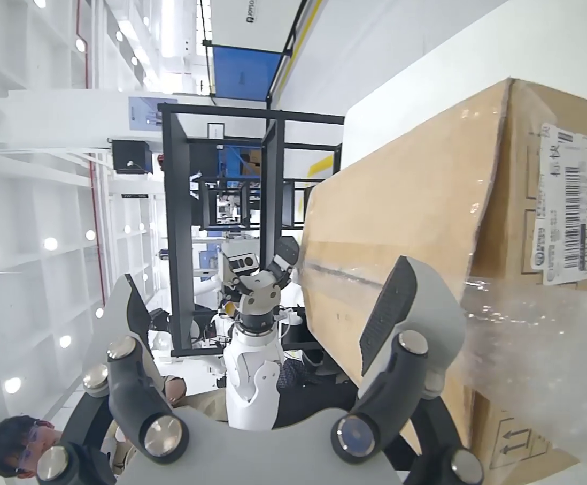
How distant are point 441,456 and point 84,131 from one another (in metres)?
4.862

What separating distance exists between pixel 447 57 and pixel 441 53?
17mm

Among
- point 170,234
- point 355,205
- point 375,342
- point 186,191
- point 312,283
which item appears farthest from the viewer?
point 186,191

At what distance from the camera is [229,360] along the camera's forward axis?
445mm

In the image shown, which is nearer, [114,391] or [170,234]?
[114,391]

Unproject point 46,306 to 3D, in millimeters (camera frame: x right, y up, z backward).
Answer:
(-4116, -1085, -3890)

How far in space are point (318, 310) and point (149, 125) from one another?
4198 mm

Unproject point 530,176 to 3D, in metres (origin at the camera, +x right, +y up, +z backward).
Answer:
(0.119, 0.033, -0.130)

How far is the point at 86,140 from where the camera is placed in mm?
3510

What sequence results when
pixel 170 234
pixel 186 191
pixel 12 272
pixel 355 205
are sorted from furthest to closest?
1. pixel 12 272
2. pixel 186 191
3. pixel 170 234
4. pixel 355 205

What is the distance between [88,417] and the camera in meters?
0.065

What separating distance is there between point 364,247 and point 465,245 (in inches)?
4.41

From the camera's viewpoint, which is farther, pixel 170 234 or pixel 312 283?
pixel 170 234

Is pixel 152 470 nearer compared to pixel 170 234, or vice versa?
pixel 152 470

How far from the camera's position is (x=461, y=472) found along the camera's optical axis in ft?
0.203

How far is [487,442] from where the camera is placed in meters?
0.138

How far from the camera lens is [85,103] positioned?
334.0 cm

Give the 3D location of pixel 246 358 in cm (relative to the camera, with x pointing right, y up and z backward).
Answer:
(-7.9, -20.0, -42.8)

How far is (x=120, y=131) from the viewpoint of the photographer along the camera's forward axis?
353.8 centimetres

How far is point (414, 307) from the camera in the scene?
0.252 feet

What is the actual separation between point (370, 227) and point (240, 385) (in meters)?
0.354

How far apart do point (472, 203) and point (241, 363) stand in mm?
409

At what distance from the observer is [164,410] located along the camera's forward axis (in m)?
0.060
